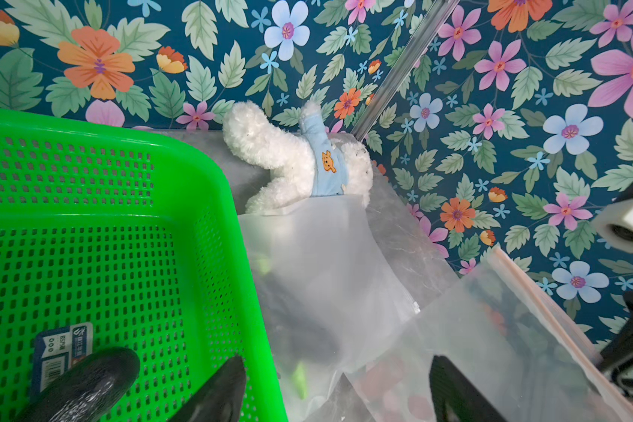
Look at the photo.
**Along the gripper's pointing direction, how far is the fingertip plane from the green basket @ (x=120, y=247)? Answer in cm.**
18.4 cm.

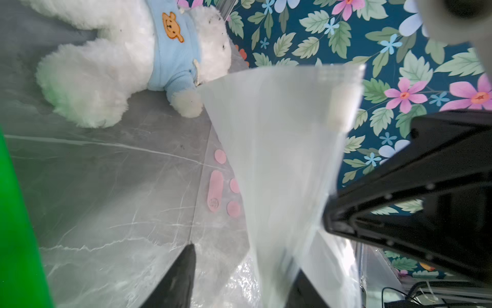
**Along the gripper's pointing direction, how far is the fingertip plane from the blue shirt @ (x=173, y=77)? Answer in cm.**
22.2 cm.

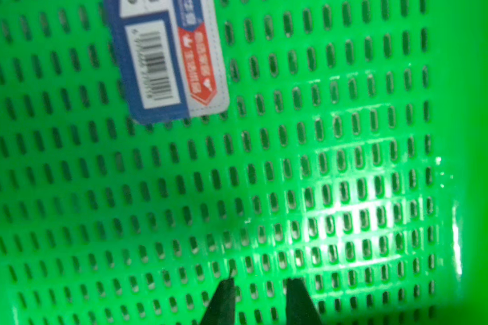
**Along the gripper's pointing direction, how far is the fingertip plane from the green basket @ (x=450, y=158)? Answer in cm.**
3.8 cm.

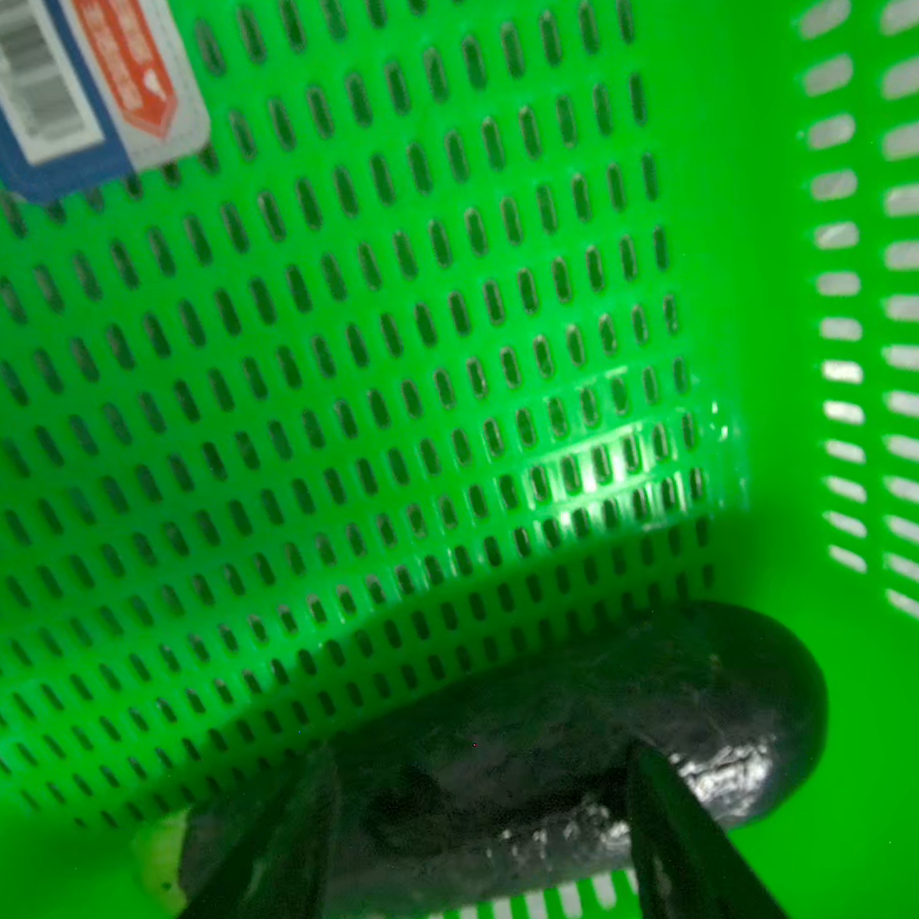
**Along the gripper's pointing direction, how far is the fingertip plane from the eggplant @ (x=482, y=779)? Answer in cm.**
1.4 cm.

